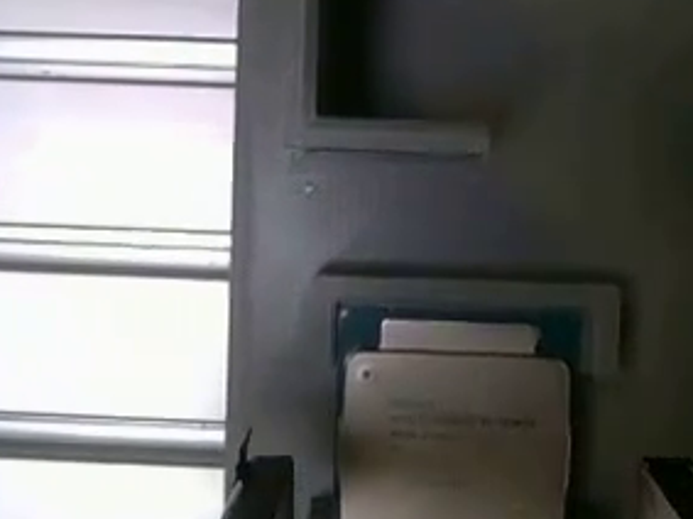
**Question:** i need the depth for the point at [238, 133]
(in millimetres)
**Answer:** 192

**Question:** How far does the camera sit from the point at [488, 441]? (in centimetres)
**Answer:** 18.0

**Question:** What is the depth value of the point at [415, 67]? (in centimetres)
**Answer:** 18.7

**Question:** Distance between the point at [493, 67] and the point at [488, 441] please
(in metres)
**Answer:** 0.071

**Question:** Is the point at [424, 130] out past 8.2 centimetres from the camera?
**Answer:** yep

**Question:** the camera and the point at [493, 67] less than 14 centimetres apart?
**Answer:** nope

